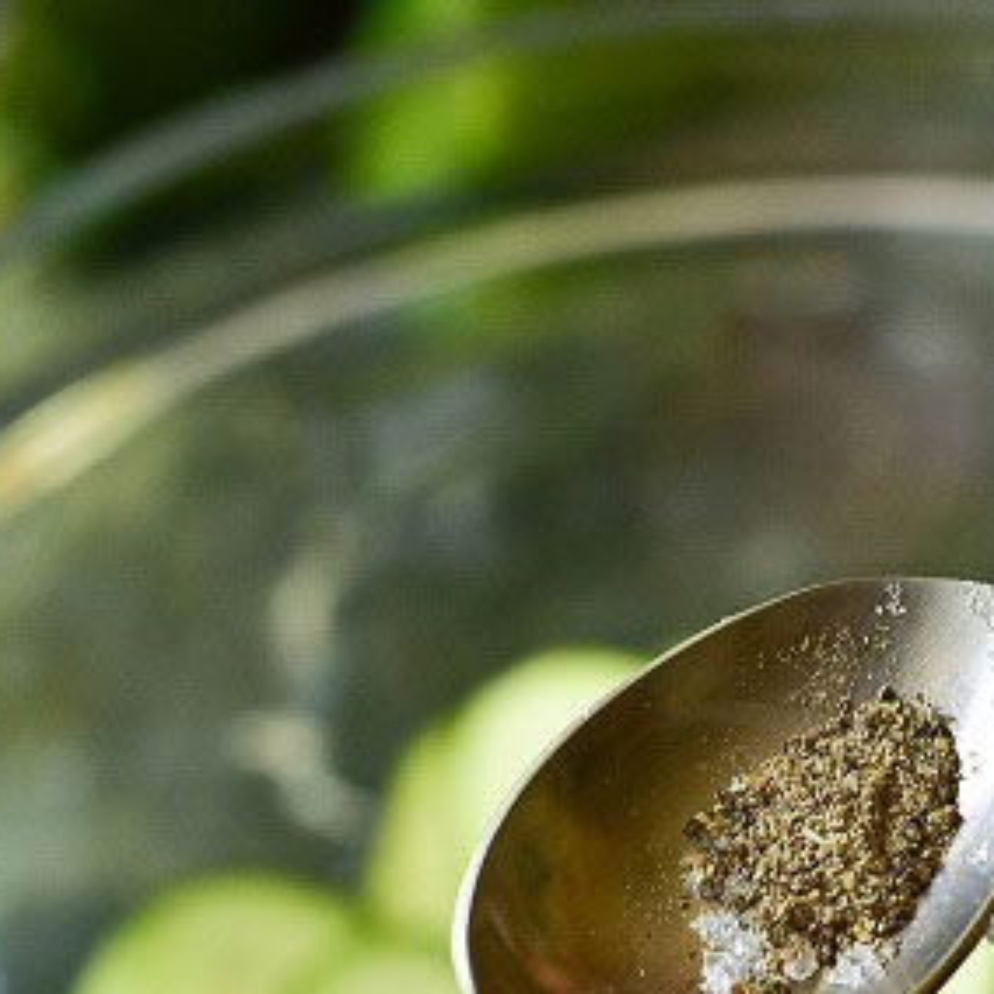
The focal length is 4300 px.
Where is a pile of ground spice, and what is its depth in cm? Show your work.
Pixel: (824, 848)
Edges: (708, 985), (939, 712)
Size in the image = √((939 − 708)² + (985 − 712)²) = 358 px
Real size ≈ 2.5 cm
Distance = focal length × real size / size in the image = 4300 × 2.5 / 358 = 30.0 cm
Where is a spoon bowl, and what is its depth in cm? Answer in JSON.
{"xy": [666, 757], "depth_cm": 30.5}
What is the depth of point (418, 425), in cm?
45.7
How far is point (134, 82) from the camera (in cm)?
47.4
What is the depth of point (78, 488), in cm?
44.3
